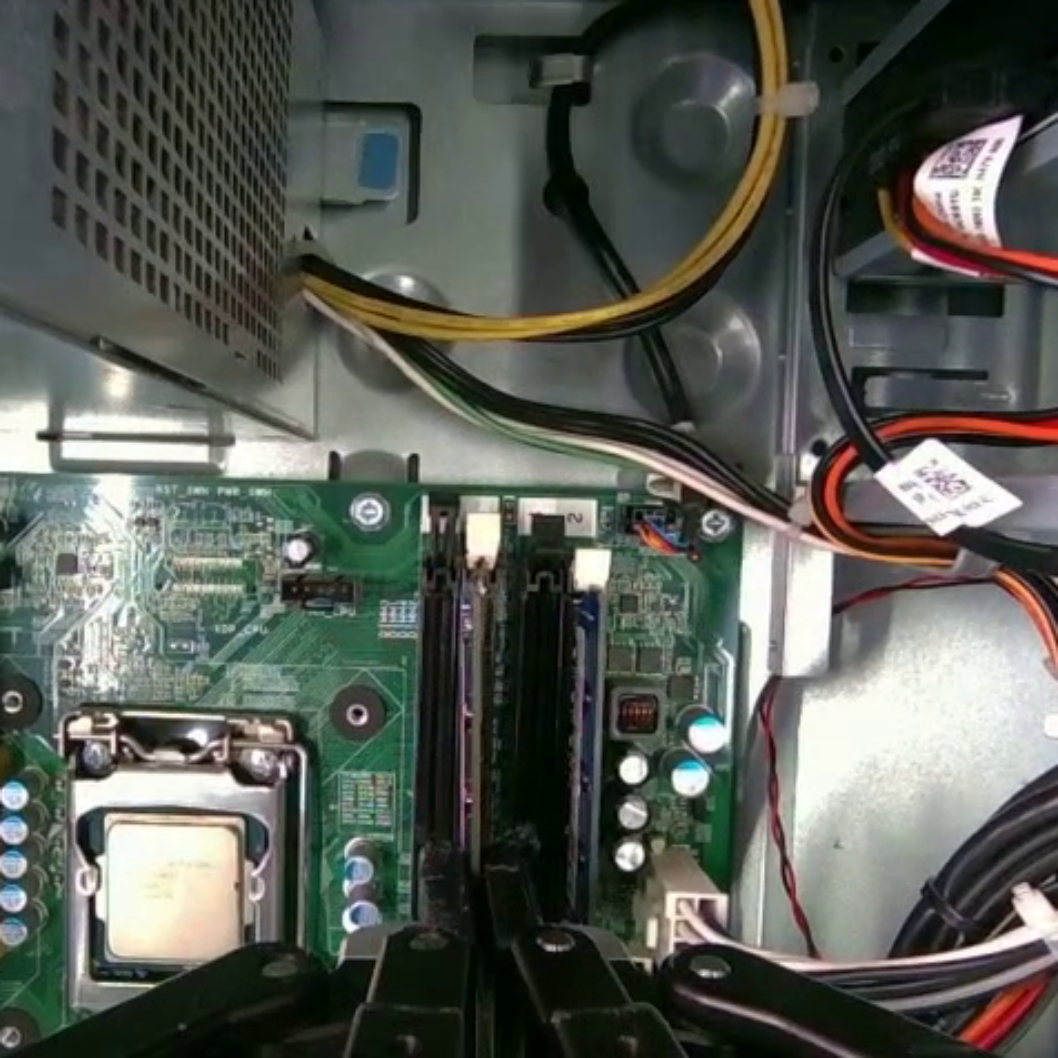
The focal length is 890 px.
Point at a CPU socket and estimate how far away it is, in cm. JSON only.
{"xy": [187, 803], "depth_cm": 18.5}
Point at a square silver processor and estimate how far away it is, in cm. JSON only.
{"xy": [172, 903], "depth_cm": 18.6}
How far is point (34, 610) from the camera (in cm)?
19.0
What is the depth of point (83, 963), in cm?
18.7
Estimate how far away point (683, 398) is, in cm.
19.1
